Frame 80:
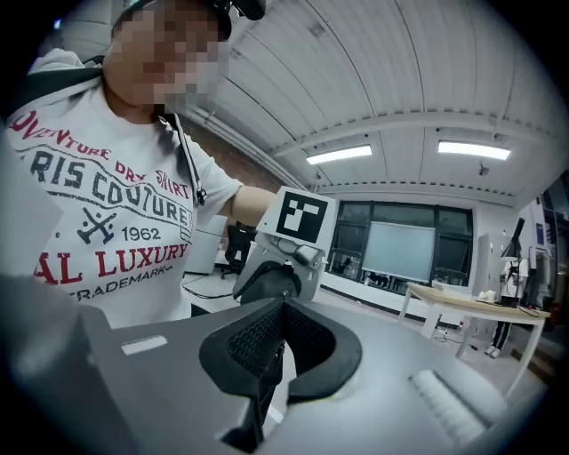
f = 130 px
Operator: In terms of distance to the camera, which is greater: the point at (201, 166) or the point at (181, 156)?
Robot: the point at (201, 166)
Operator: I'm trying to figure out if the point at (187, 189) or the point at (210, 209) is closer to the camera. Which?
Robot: the point at (187, 189)
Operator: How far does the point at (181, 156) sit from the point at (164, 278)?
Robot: about 8.3 inches
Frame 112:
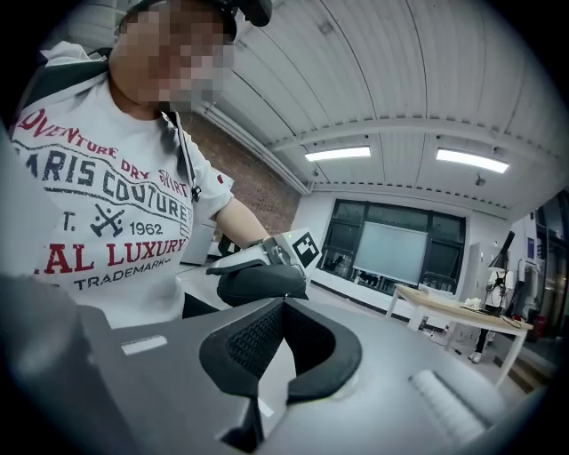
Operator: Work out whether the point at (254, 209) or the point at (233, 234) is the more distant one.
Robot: the point at (254, 209)
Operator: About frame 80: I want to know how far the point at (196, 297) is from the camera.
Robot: about 46.2 inches
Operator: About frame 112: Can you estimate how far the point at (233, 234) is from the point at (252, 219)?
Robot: about 2.4 inches
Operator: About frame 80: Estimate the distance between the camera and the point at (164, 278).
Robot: about 6.5 inches
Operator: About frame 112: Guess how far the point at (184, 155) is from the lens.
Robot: about 8.2 inches
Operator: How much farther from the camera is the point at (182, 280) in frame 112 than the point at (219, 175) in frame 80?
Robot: 41.0 inches
